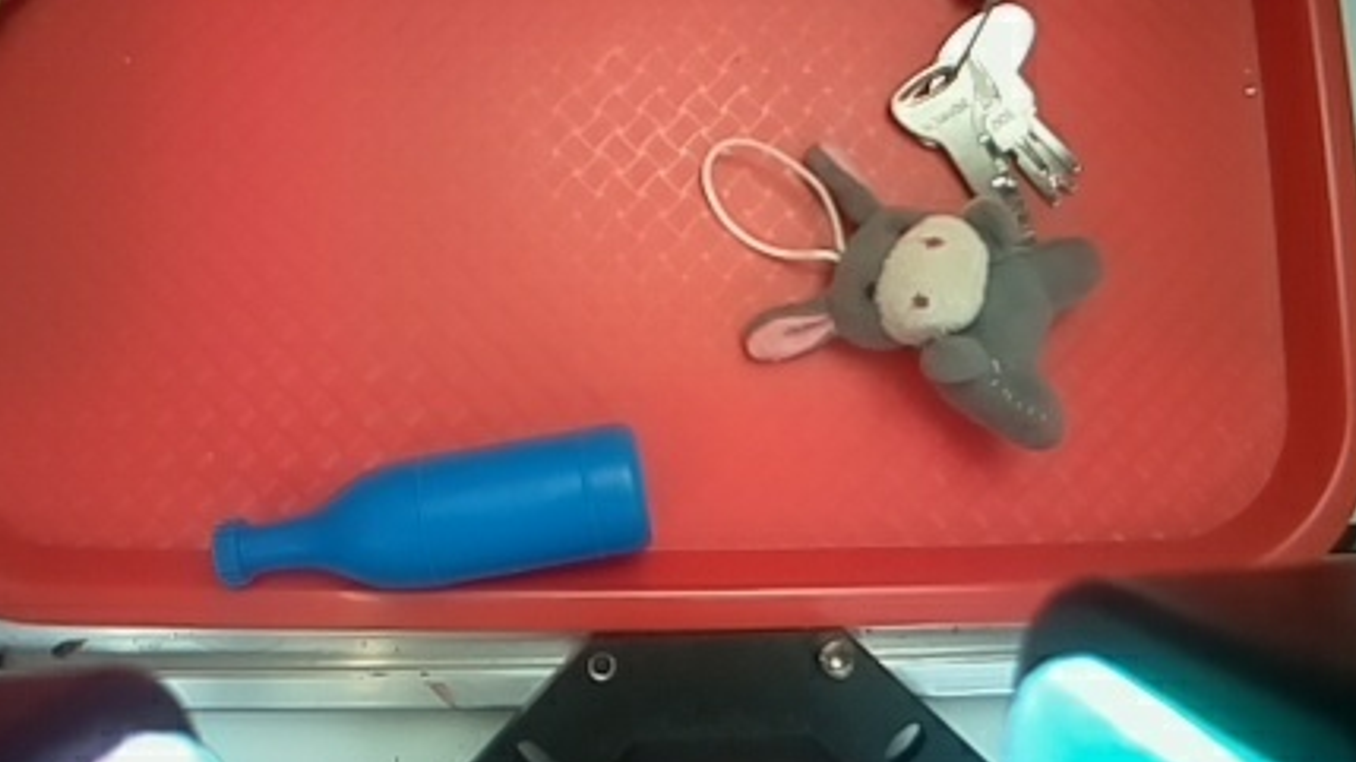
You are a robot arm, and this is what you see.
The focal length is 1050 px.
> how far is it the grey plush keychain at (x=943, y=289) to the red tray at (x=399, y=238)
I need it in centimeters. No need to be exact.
Roughly 14 centimeters
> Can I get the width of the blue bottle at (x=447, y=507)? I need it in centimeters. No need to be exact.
Roughly 3 centimeters
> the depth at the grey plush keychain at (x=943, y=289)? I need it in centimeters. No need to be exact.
Roughly 26 centimeters
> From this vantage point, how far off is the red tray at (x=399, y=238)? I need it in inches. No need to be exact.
Roughly 11 inches
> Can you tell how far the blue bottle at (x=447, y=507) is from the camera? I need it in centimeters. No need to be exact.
Roughly 25 centimeters
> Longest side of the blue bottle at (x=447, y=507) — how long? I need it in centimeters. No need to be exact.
Roughly 11 centimeters
